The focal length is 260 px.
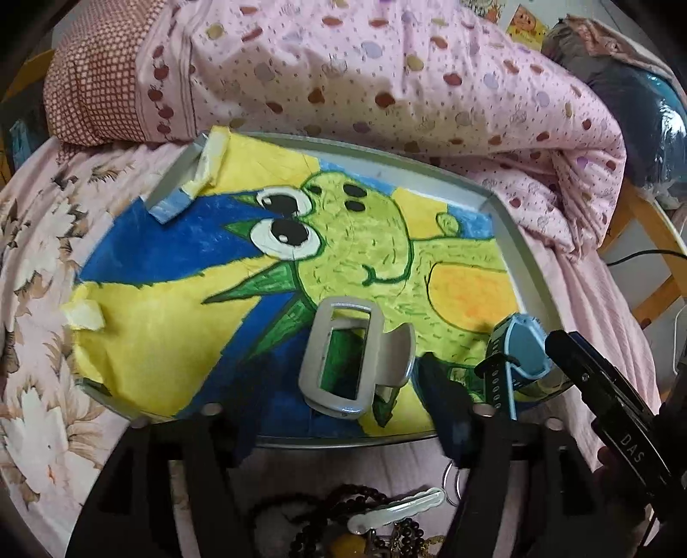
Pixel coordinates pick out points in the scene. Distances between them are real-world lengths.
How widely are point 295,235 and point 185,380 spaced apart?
131 millimetres

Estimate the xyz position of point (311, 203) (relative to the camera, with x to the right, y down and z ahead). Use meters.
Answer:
(-0.030, -0.077, 0.226)

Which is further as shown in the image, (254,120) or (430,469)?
(254,120)

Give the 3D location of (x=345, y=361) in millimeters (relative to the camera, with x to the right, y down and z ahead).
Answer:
(0, 43, 154)

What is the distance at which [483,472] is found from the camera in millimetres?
47

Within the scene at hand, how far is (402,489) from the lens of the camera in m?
0.118

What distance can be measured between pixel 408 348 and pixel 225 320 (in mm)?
107

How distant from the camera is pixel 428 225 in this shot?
25.1 cm

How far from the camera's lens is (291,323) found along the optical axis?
0.159 metres

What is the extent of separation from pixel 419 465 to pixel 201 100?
1.129ft

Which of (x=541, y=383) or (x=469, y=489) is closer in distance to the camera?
(x=469, y=489)

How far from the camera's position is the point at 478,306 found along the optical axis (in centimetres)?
20.9

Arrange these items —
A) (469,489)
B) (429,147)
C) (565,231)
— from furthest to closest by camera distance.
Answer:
1. (565,231)
2. (429,147)
3. (469,489)

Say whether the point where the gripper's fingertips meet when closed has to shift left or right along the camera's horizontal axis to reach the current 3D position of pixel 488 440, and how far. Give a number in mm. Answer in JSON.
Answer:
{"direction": "right", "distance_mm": 41}

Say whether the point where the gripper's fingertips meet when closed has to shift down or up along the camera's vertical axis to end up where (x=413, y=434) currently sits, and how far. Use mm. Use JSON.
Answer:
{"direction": "down", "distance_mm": 35}

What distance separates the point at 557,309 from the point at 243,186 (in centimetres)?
32.1

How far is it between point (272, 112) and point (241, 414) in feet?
0.852

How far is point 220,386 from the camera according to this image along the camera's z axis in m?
0.127

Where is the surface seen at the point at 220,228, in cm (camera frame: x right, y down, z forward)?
(-9.7, -4.7, 18.6)

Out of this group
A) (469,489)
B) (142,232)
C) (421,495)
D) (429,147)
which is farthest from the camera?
(429,147)

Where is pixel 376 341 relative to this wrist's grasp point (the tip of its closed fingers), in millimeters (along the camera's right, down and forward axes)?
(16, -8, 0)

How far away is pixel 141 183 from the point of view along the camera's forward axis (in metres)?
0.184

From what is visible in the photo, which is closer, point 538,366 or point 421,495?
point 421,495

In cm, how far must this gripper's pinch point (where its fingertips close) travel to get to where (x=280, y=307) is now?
5.8

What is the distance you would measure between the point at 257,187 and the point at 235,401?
0.201m

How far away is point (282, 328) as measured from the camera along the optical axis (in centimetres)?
15.6

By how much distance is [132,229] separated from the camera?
0.417 feet
